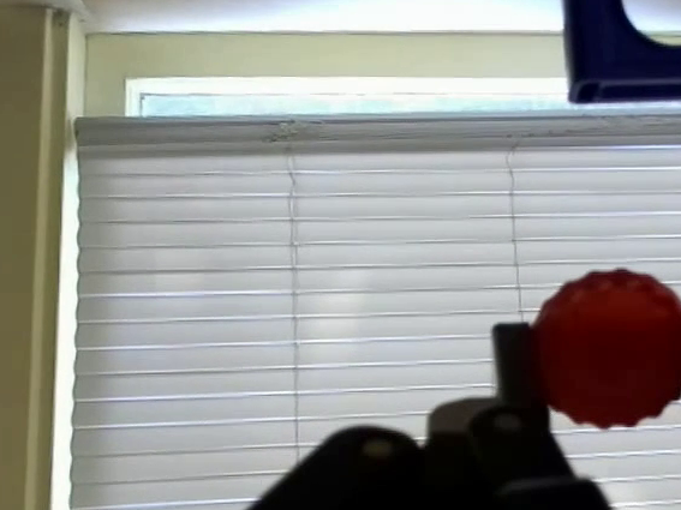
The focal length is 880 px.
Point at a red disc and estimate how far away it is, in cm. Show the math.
Pixel: (611, 325)
Opposite edges: (609, 272), (620, 424)
Span in pixels = √((620 − 609)² + (424 − 272)²) = 152 px
Real span ≈ 2.9 cm
Depth = focal length × real span / span in pixels = 880 × 2.9 / 152 = 16.8 cm
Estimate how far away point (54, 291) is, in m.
0.709
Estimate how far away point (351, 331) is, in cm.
74.4
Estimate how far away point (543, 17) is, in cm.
75.2
